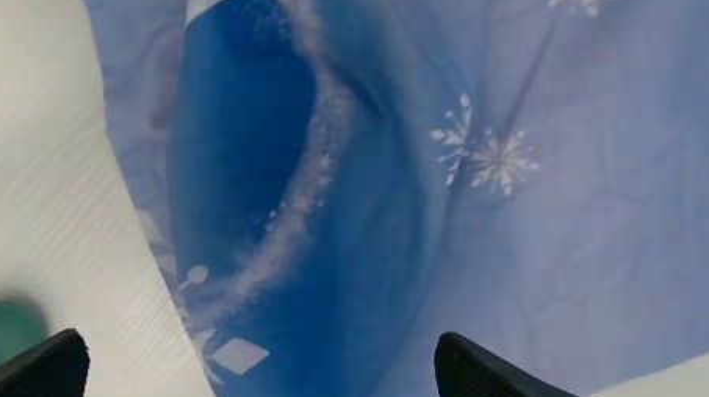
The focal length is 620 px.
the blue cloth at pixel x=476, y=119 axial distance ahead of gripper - 6 in
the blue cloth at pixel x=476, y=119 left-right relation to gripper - right
